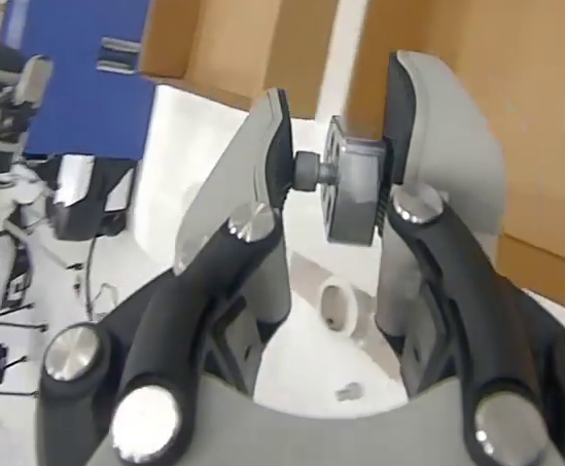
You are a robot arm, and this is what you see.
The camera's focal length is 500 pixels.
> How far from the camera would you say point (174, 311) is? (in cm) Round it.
8 cm.
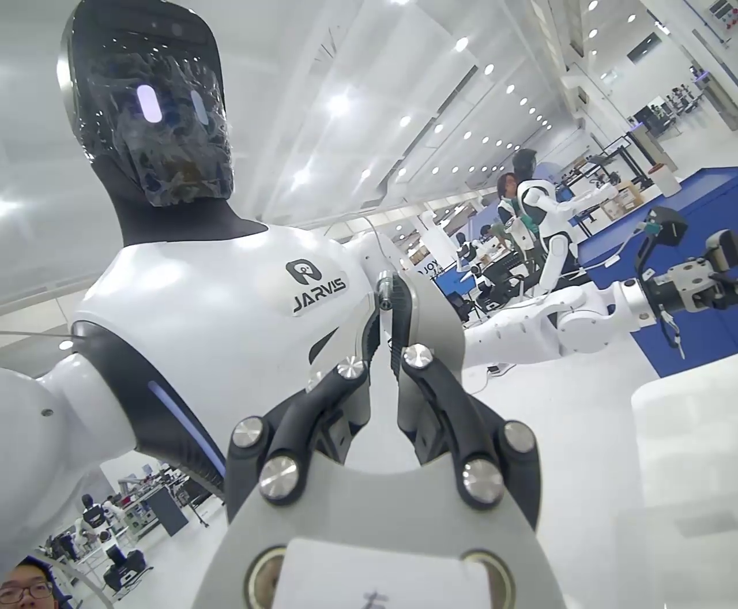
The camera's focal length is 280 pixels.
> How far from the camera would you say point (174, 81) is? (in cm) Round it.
26 cm.
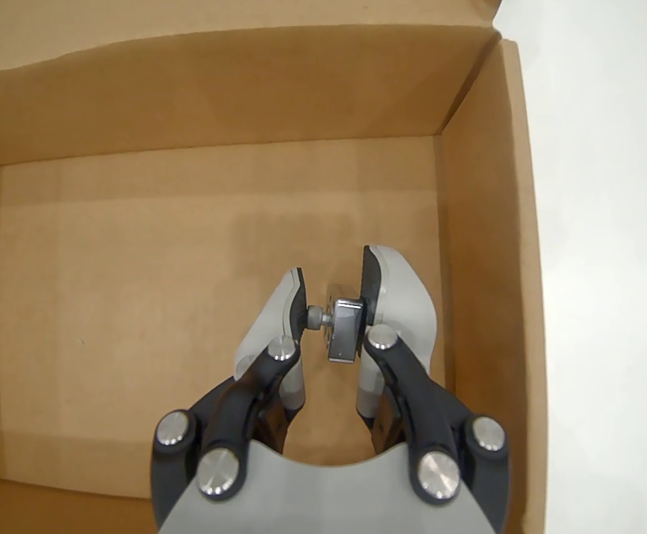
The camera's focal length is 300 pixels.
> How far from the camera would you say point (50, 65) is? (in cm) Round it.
10 cm.
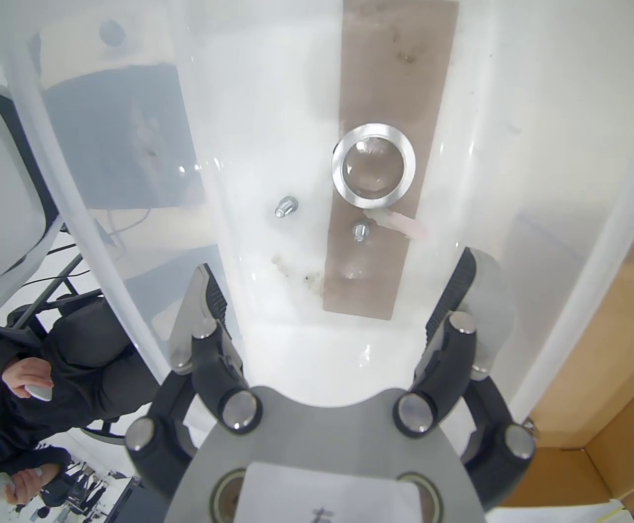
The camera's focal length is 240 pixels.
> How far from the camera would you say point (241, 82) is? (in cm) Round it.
14 cm.
